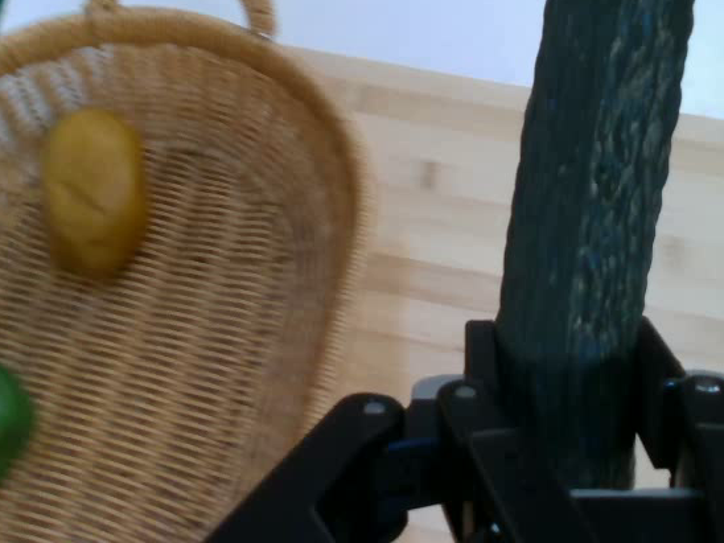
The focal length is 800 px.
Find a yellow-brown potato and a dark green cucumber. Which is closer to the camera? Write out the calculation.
Yellow-brown potato: pixel (93, 192), depth: about 40.8 cm
Dark green cucumber: pixel (596, 173), depth: about 15.2 cm
Depths: 15.2 < 40.8
Closer to the camera: dark green cucumber
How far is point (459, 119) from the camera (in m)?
0.510
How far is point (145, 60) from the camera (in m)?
0.469
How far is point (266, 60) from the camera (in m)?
0.450
